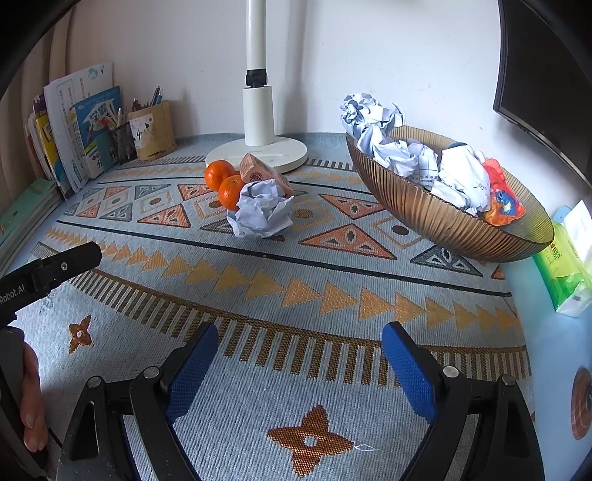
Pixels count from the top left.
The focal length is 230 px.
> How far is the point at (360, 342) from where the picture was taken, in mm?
134 millimetres
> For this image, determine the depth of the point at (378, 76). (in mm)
264 millimetres
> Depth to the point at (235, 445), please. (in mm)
89 millimetres
